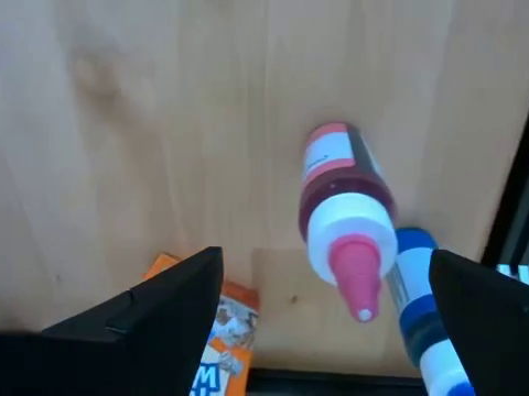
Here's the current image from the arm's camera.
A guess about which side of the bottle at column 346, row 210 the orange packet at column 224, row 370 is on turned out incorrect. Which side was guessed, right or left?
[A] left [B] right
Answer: B
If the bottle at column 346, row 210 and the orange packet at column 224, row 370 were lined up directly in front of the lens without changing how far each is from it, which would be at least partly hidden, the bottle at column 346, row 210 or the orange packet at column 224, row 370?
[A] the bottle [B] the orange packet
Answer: B
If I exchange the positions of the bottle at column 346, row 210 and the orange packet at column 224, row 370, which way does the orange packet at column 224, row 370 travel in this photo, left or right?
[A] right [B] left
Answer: A
